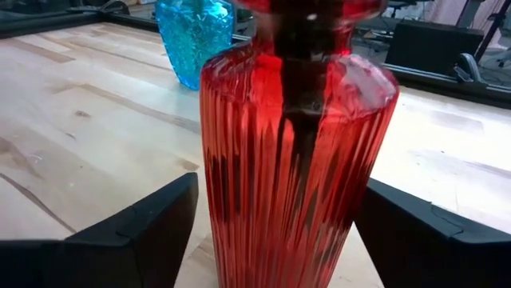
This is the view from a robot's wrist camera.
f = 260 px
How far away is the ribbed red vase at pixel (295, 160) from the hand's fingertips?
0.052 meters

